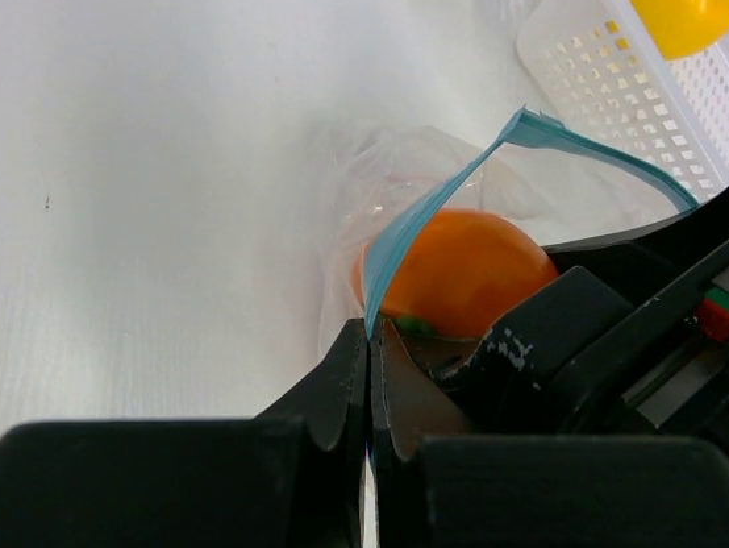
point (628,352) camera depth: 7 cm
point (686,289) depth: 8 cm
point (727,248) → point (674,140) length: 22 cm
point (628,352) to point (51,152) dist: 25 cm
